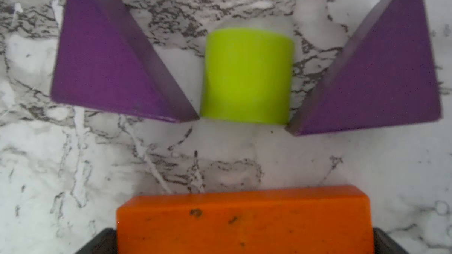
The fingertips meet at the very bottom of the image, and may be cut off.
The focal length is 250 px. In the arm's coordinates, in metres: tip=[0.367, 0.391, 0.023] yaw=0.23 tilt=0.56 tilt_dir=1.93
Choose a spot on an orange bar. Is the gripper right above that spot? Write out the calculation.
Orange bar: at (244, 248)
Where the gripper would land: (246, 249)
Offset right in the image ≈ 0.000 m
Offset up in the image ≈ 0.005 m
Image right, in the arm's axes = (cos(yaw), sin(yaw)) = (cos(0.23), sin(0.23)) = (0.974, 0.228)
Image up, in the arm's axes = (-sin(yaw), cos(yaw)) = (-0.228, 0.974)
Move = offset right · image right + offset up · image up = 0.000 · (0.974, 0.228) + 0.005 · (-0.228, 0.974) = (-0.001, 0.005) m
New position = tip + move = (0.367, 0.391) + (-0.001, 0.005) = (0.366, 0.396) m
Length of the move = √((-0.001)² + 0.005²) = 0.005 m
Lined up (within 0.02 m)? 0.005 < 0.02, so yes
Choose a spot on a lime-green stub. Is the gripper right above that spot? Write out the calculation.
Lime-green stub: at (248, 75)
Where the gripper would land: (246, 249)
Offset right in the image ≈ 0.001 m
Offset up in the image ≈ 0.059 m
Image right, in the arm's axes = (cos(yaw), sin(yaw)) = (cos(0.23), sin(0.23)) = (0.974, 0.228)
Image up, in the arm's axes = (-sin(yaw), cos(yaw)) = (-0.228, 0.974)
Move = offset right · image right + offset up · image up = 0.001 · (0.974, 0.228) + 0.059 · (-0.228, 0.974) = (-0.012, 0.058) m
New position = tip + move = (0.367, 0.391) + (-0.012, 0.058) = (0.355, 0.449) m
Length of the move = √((-0.012)² + 0.058²) = 0.059 m
Lined up (within 0.02 m)? 0.059 ≥ 0.02, so no
